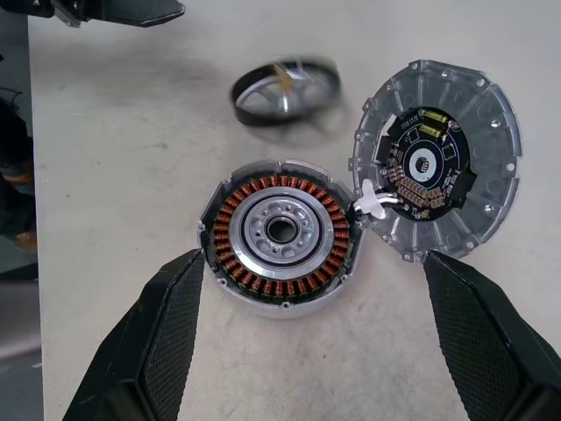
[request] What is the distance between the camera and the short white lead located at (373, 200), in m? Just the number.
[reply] 0.182
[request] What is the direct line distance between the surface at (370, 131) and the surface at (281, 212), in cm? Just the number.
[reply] 6.6
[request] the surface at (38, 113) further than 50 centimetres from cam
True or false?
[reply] false
